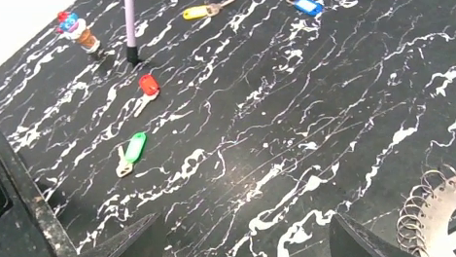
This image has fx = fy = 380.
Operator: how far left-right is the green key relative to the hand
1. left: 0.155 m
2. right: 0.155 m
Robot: 1. left: 0.155 m
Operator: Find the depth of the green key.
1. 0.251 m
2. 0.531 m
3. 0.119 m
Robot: 2. 0.531 m
